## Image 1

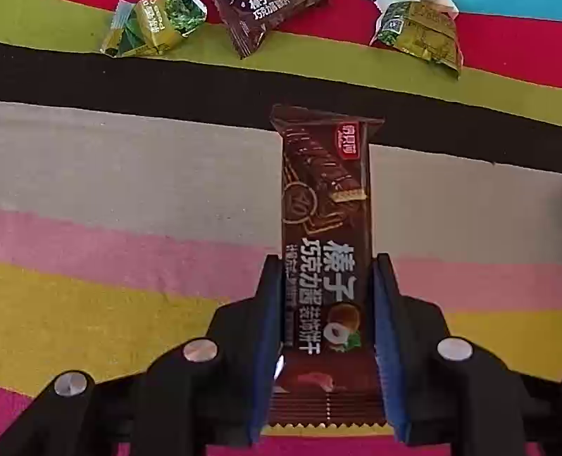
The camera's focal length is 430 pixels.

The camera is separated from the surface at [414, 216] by 176 millimeters.
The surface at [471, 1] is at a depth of 283 millimeters.
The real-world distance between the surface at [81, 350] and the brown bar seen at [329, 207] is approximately 93 millimeters.
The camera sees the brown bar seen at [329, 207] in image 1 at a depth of 121 millimeters.
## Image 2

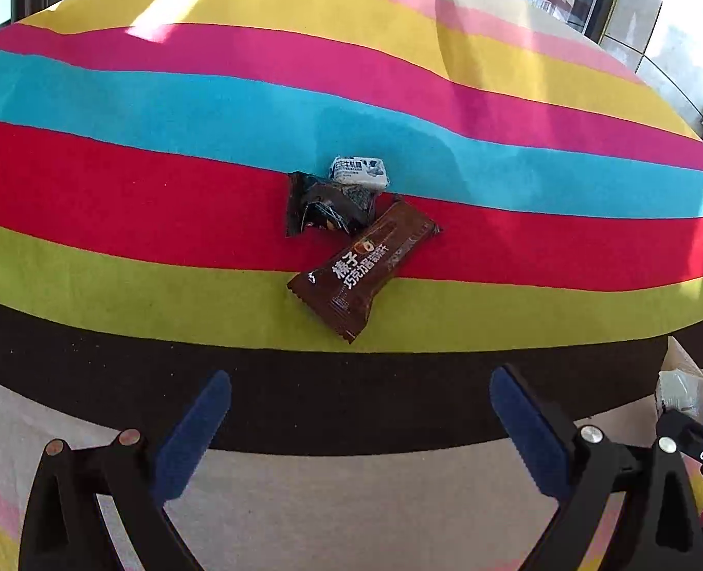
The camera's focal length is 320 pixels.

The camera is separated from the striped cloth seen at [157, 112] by 151 millimeters.
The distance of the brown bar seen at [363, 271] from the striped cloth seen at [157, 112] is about 166 millimeters.
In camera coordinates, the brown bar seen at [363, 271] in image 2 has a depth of 142 millimeters.
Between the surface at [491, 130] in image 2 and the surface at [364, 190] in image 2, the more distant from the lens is the surface at [491, 130] in image 2.
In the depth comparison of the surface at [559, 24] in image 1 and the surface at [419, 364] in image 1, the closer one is the surface at [419, 364] in image 1.
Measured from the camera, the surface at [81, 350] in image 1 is 129 millimeters away.
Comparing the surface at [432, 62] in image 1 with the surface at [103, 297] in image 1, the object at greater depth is the surface at [432, 62] in image 1.
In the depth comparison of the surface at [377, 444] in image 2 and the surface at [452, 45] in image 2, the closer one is the surface at [377, 444] in image 2.
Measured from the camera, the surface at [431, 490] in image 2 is 102 millimeters away.
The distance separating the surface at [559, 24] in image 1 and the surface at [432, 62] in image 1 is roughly 144 millimeters.
